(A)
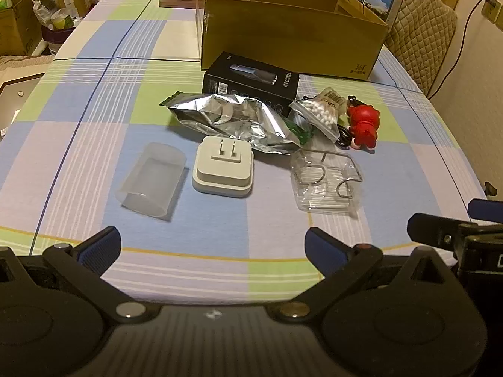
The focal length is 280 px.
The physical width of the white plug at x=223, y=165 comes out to 6.2 centimeters.
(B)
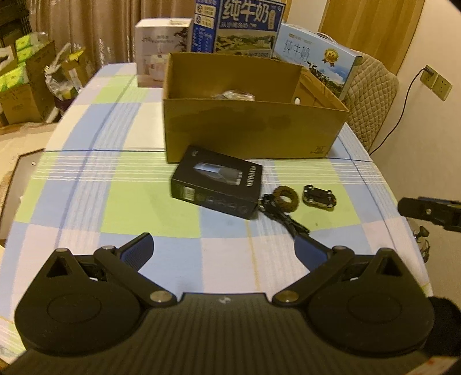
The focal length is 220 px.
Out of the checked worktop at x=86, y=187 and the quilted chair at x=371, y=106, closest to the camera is the checked worktop.
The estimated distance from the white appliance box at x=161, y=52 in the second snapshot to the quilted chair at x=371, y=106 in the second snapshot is 89.9 centimeters.
